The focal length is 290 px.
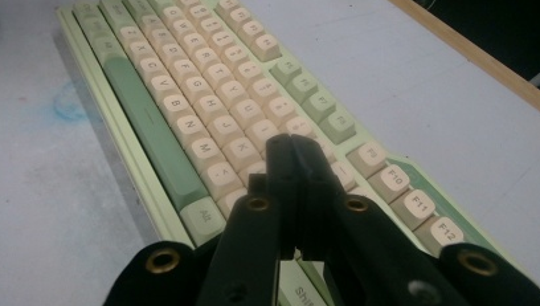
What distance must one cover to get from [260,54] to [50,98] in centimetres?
14.9

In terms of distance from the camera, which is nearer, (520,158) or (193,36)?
(193,36)

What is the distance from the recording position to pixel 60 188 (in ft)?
0.53

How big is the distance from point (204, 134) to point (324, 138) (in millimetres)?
74

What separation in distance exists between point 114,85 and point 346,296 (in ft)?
0.59

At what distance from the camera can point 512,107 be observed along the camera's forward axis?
305 millimetres

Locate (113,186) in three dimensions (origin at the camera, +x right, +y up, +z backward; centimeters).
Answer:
(-9.2, -1.9, -16.8)

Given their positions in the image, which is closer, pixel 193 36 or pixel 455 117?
pixel 193 36

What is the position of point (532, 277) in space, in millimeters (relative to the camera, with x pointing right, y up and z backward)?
(174, -82, -193)

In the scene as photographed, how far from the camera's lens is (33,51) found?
0.21 meters

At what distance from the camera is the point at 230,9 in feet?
0.77

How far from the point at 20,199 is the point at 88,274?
5.9cm

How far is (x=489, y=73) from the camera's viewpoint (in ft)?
1.18

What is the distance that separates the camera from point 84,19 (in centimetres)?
20.6

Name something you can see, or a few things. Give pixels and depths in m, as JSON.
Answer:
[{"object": "space bar", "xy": [146, 117], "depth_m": 0.167}, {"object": "F-row keys", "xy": [391, 182], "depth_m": 0.164}]

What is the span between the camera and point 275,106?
18.5 cm

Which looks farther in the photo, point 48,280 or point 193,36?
point 193,36

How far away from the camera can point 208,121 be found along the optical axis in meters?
0.18
